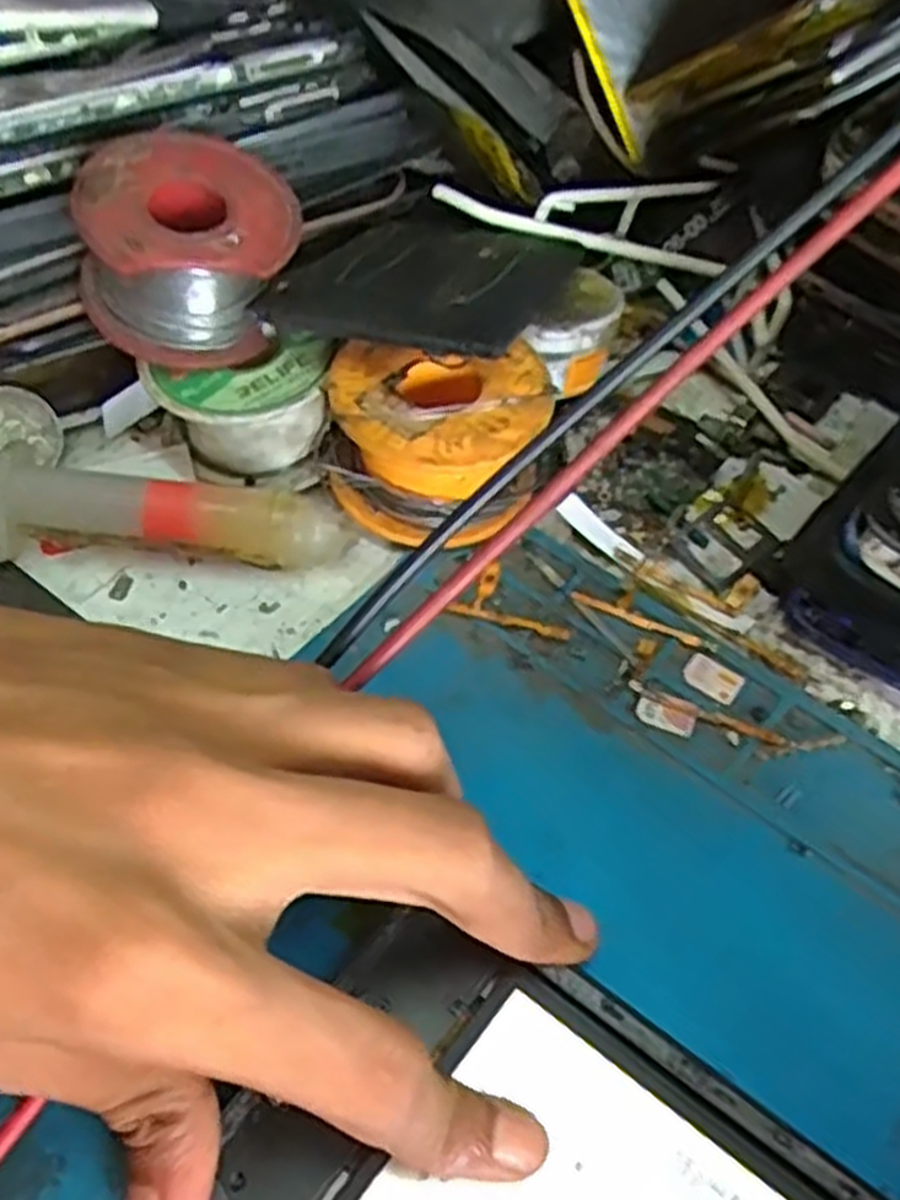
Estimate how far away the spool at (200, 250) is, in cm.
23.6
